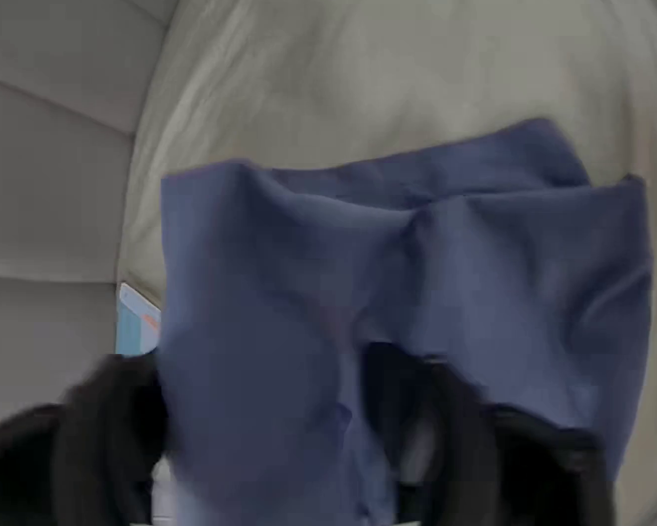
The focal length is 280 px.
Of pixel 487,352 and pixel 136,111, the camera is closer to pixel 487,352.
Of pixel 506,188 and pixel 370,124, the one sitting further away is pixel 370,124.
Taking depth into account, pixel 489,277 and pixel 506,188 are 5 centimetres apart.
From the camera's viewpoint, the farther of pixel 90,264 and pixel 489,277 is pixel 90,264.
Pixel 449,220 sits 14 centimetres from the camera.
